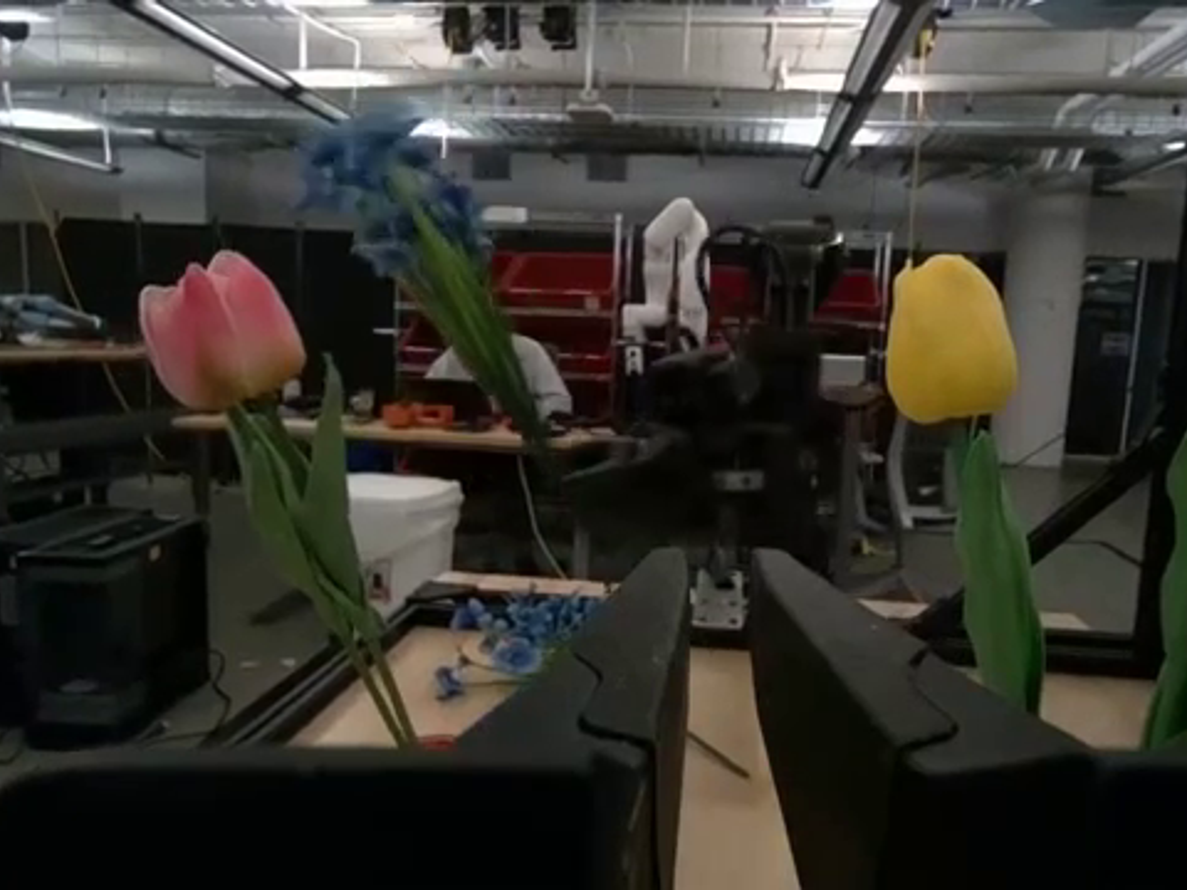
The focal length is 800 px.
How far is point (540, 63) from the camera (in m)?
4.047
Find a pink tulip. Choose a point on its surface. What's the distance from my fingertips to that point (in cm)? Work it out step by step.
Where the fingertips would meet: pixel (729, 591), depth ≈ 11.0 cm
Pink tulip: pixel (223, 344), depth ≈ 26.1 cm
Forward = object depth - fingertip depth = 26.1 - 11.0 = 15.1 cm
Right of the fingertips ≈ -15.1 cm
Down from the fingertips ≈ -5.4 cm
Total distance = √(forward² + right² + down²) = √(15.1² + (-15.1)² + (-5.4)²) = 22.0 cm
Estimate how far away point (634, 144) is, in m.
4.728
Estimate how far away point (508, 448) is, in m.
2.767
